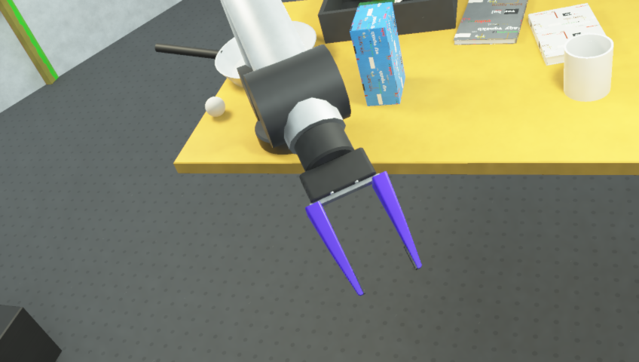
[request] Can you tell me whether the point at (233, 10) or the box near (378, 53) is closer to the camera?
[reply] The point at (233, 10).
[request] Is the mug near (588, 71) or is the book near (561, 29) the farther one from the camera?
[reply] The book.
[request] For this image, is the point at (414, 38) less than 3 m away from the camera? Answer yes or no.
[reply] Yes.
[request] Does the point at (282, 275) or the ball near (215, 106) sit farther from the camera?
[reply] The point at (282, 275).
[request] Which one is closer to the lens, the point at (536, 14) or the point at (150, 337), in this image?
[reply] The point at (536, 14).
